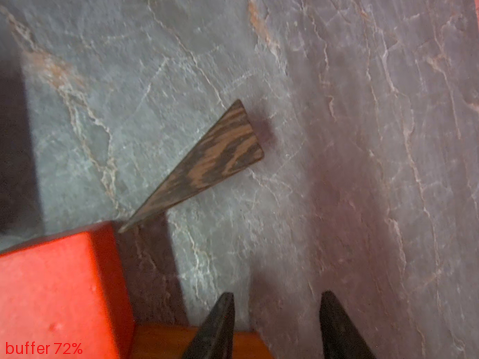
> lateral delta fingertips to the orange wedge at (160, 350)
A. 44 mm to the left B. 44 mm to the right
A
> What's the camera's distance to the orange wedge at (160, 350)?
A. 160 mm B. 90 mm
B
